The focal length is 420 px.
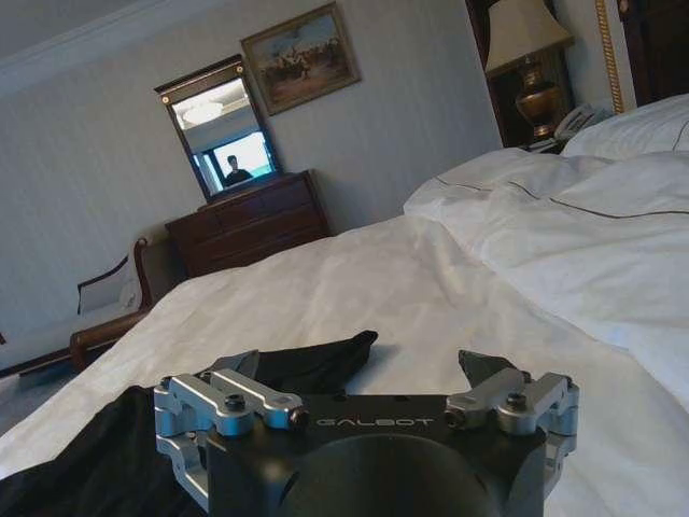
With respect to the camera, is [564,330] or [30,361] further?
[30,361]

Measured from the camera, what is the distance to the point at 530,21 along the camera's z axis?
6.548ft

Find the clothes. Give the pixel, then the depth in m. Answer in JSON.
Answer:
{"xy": [130, 453], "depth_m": 0.572}

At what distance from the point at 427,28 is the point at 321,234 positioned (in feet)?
5.969

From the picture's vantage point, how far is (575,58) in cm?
214.3

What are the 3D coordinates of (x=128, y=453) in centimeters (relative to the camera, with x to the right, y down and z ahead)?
(-28.9, 26.6, 57.3)

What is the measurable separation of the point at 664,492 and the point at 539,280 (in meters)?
0.314

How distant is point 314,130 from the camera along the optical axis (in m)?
3.471

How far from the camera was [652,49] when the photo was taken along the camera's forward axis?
1.604m

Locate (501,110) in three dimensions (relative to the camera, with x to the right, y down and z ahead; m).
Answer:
(1.265, -1.177, 3.286)

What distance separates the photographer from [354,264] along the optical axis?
1.061 meters

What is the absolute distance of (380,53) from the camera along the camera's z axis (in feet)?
10.898

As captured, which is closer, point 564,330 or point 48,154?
point 564,330

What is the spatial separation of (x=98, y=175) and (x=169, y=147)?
0.671 meters

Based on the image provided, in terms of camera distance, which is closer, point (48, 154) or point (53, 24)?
point (53, 24)

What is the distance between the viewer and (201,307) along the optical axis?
1210mm

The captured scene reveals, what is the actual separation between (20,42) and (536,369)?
162.41 inches

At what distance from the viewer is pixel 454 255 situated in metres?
0.885
